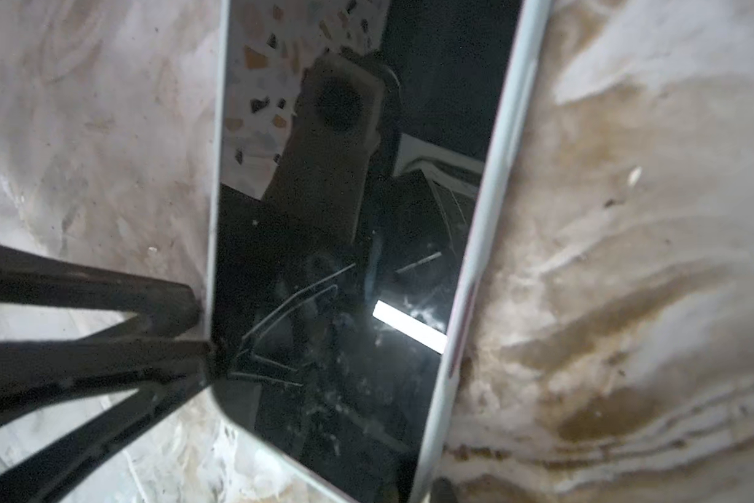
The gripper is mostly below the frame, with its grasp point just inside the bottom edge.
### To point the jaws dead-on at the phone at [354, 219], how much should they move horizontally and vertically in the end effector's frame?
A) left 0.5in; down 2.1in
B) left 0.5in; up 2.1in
B

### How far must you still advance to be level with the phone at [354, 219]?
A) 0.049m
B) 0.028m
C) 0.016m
B

